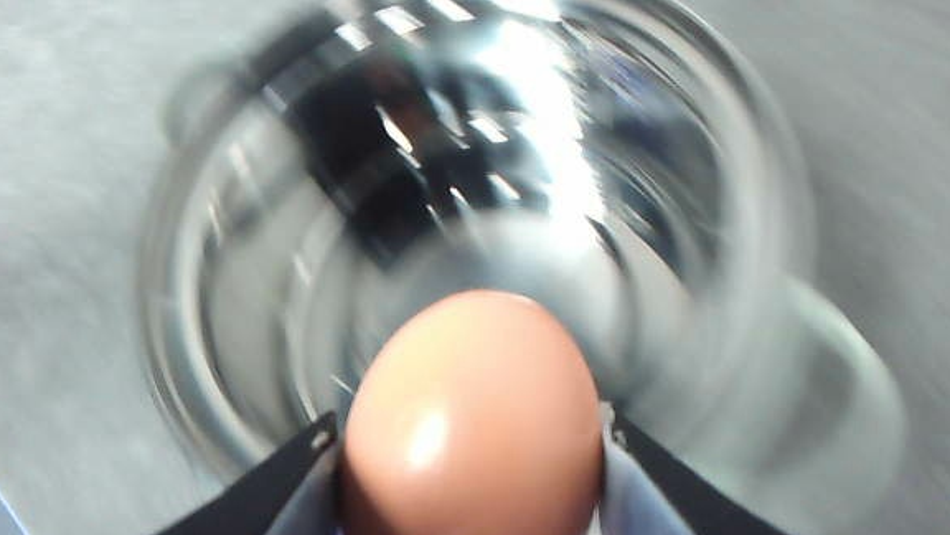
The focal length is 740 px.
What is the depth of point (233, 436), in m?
0.253
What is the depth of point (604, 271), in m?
0.370
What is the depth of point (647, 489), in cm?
10.1
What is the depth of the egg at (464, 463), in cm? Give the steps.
Real size ~ 4.0 cm
Edge pixels: (340, 463), (601, 463)
Apparent size = 601 - 340 = 261 px
Distance from the camera = focal length * real size / apparent size = 740 * 4.0 / 261 = 11.3 cm
